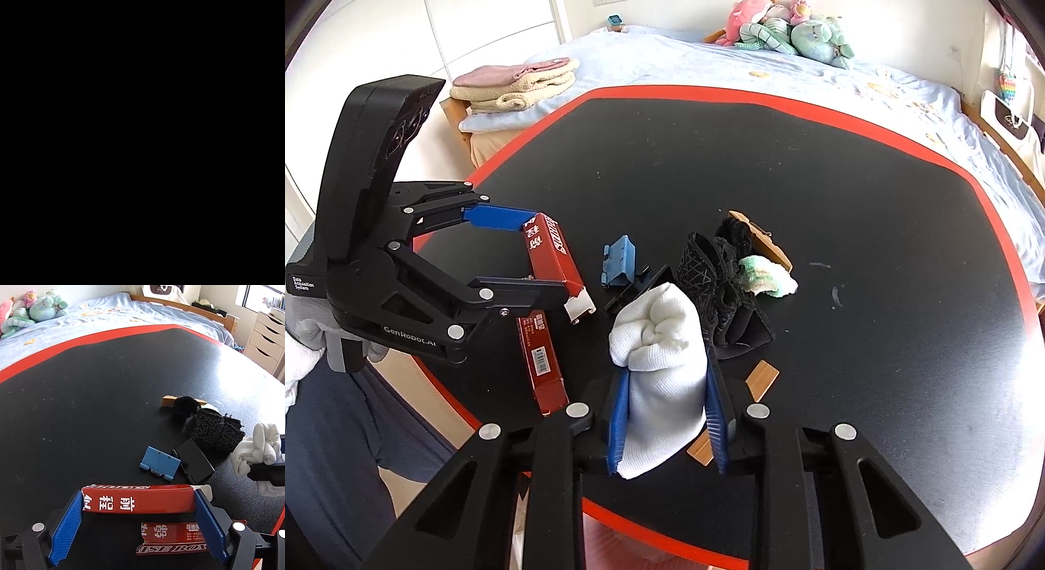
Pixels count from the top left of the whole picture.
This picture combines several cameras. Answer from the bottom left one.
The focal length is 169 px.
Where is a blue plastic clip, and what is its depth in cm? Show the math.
Position in the image: (159, 463)
Endpoints: (143, 456), (176, 470)
Apparent span = √((176 - 143)² + (470 - 456)²) = 36 px
Real span ≈ 3.2 cm
Distance from the camera = focal length × real span / apparent span = 169 × 3.2 / 36 = 15.0 cm
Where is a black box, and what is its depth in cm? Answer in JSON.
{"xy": [196, 460], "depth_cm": 14.7}
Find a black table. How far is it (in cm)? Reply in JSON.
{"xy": [54, 417], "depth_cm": 18.5}
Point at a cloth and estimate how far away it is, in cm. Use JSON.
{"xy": [258, 450], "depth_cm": 10.6}
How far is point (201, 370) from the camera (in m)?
0.271
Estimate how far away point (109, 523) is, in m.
0.126
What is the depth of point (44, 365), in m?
0.257
